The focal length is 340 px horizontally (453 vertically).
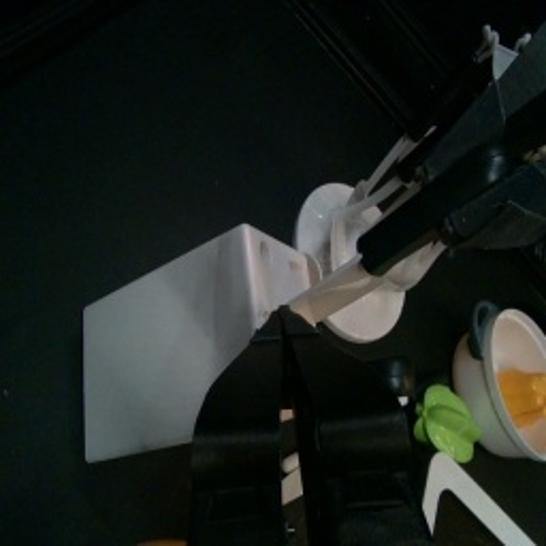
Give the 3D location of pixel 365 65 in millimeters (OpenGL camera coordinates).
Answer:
(118, 203, -427)

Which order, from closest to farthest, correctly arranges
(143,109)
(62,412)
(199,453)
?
(199,453) → (62,412) → (143,109)

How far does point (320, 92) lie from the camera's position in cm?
38.6

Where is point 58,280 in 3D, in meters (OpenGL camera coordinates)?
(-0.144, -0.003, -0.222)

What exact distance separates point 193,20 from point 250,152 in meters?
0.117

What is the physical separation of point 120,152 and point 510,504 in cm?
44.6

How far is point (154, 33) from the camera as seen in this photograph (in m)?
0.306

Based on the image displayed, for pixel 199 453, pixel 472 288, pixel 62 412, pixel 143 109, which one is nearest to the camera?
pixel 199 453

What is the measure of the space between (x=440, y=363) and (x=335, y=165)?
192 mm

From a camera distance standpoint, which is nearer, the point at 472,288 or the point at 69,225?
the point at 69,225

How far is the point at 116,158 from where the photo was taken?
0.261m

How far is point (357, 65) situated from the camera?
42.4 cm

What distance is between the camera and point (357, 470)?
7.2 cm

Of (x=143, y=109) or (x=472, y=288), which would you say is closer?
(x=143, y=109)

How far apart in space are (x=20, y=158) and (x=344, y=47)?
1.181 ft

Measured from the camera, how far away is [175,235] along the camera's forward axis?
26.7 centimetres

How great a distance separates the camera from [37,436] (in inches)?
7.75

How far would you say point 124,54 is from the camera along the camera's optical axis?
0.942ft

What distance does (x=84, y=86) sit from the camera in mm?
265

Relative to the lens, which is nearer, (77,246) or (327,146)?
(77,246)

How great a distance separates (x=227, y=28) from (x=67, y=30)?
0.490 feet

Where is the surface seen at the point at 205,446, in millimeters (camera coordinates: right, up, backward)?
(-14, -27, -70)

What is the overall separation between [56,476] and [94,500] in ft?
0.080
